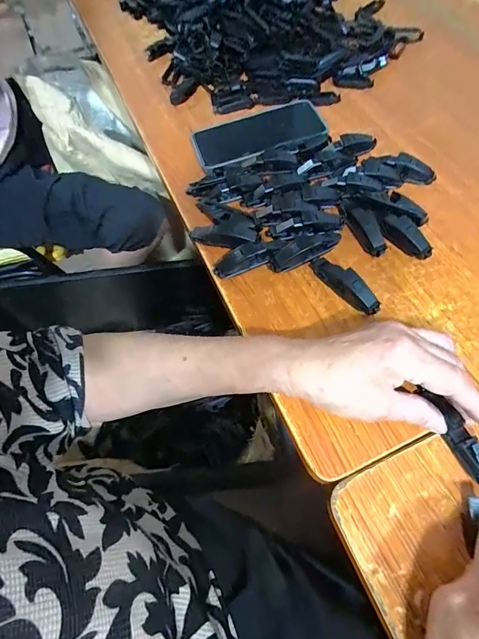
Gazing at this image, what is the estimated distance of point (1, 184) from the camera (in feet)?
2.04

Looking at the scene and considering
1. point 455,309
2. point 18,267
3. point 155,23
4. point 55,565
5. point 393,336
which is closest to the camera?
point 55,565

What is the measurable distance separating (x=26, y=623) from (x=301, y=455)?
19.7 centimetres

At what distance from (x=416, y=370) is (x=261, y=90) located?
0.48 m

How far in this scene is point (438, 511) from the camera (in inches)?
10.66

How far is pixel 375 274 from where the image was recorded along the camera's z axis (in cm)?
38.0

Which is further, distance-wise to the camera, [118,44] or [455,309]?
[118,44]

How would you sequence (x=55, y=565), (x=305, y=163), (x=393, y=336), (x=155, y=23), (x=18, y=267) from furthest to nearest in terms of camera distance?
(x=18, y=267) > (x=155, y=23) > (x=305, y=163) > (x=393, y=336) > (x=55, y=565)

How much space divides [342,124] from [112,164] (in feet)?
1.26

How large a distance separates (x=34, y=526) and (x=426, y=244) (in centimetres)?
38.4

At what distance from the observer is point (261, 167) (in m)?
0.45

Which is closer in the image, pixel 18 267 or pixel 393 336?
pixel 393 336

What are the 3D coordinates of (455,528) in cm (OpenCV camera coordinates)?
(15.3, 14.8, 26.6)

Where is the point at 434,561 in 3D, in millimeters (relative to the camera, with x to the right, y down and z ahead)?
(134, 167, 259)

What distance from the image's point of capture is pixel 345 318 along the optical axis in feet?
1.16

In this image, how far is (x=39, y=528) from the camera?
20.3 cm

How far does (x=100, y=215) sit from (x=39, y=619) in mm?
578

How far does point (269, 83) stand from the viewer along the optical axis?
0.55m

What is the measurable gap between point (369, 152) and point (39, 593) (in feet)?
1.64

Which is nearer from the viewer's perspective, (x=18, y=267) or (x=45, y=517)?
(x=45, y=517)

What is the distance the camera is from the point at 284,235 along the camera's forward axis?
0.40m

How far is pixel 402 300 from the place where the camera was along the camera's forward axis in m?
0.36

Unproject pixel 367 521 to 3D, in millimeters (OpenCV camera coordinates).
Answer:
(93, 146, 272)
